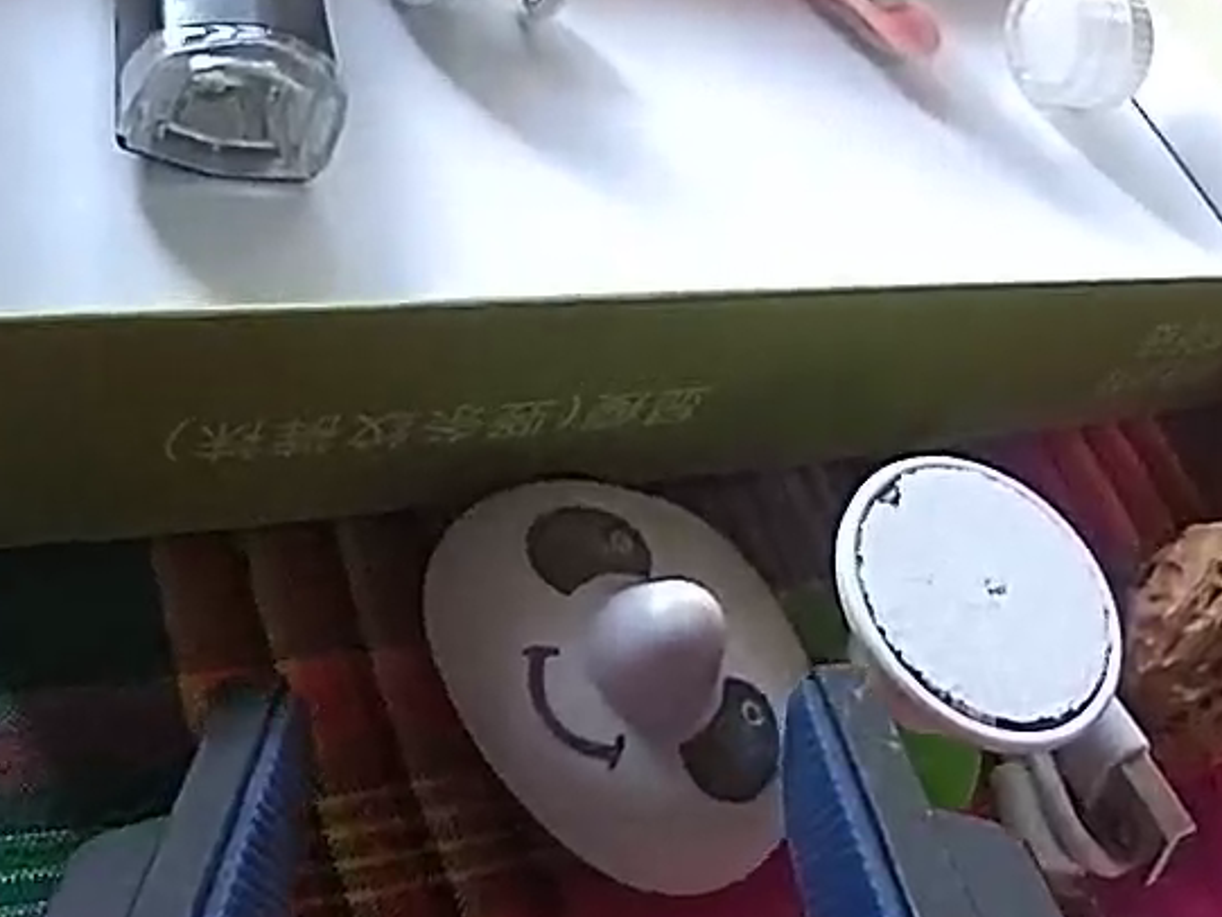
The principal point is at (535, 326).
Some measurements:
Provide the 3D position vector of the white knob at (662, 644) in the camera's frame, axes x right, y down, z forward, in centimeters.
(1.1, 2.6, 12.3)
